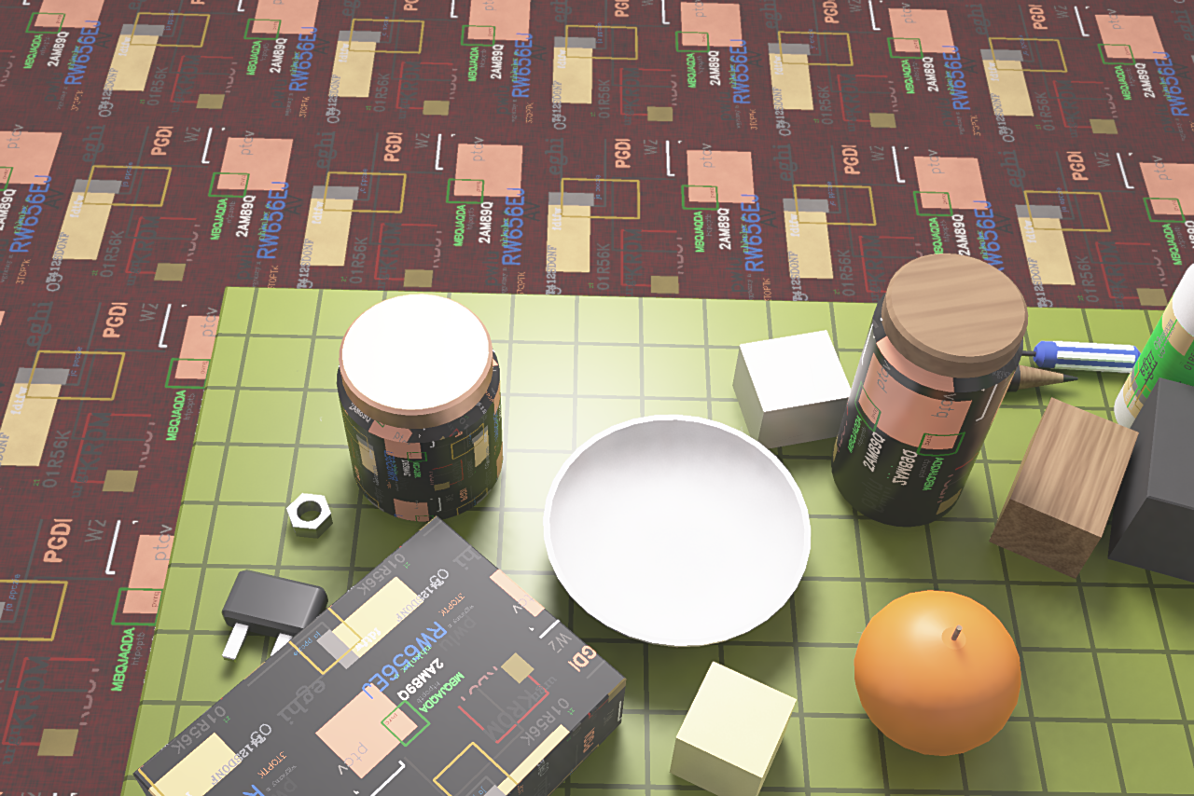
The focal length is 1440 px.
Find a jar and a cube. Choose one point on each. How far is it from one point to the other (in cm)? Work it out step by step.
Jar: at (421, 406), depth ≈ 65.7 cm
Cube: at (730, 734), depth ≈ 62.9 cm
Gap in the image plane ≈ 19.9 cm
Depth gap = 65.7 − 62.9 = 2.8 cm
Straight-line distance = √(gap in the image plane² + depth gap²) = √(19.9² + 2.8²) = 20.1 cm
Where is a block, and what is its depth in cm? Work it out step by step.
Pixel: (1064, 488)
Opposite edges: (1035, 561), (1095, 415)
Span in the image = √((1095 − 1035)² + (561 − 415)²) = 158 px
Real span ≈ 8.0 cm
Distance = focal length × real span / span in the image = 1440 × 8.0 / 158 = 72.9 cm
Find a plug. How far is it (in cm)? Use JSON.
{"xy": [269, 609], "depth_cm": 68.5}
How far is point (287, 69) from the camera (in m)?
2.003
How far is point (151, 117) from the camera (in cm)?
193.9
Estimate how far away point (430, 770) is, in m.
0.605
